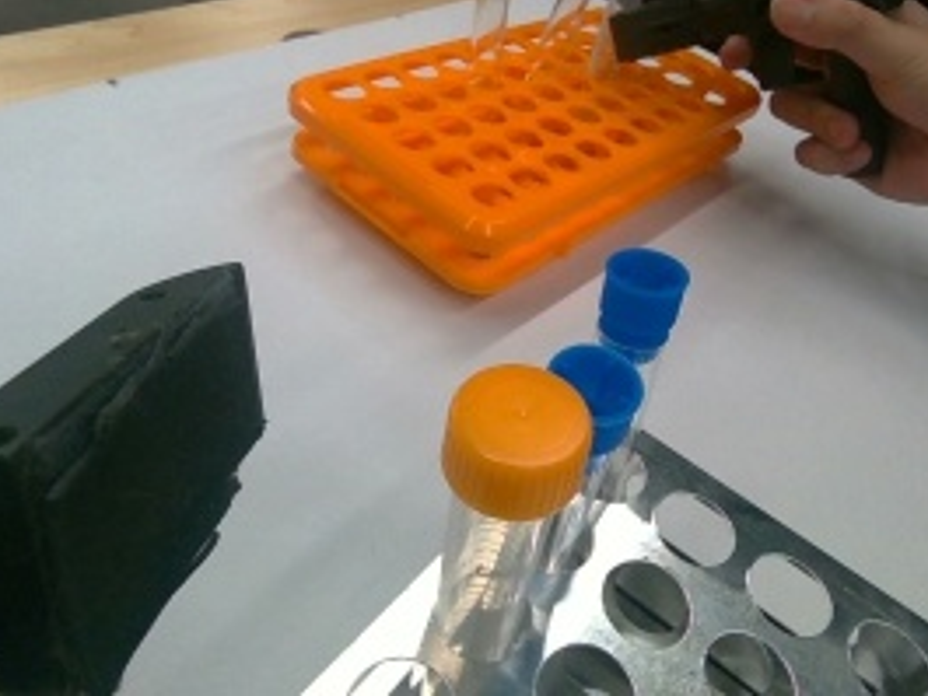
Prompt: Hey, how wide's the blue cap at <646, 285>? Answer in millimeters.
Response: ~14 millimeters.

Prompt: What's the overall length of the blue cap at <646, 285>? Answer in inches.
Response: ~0.8 inches.

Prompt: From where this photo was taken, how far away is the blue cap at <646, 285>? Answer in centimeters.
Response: ~15.0 centimeters.

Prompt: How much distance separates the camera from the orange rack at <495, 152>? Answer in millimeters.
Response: ~327 millimeters.

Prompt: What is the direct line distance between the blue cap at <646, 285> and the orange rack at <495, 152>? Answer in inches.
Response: ~7.5 inches.

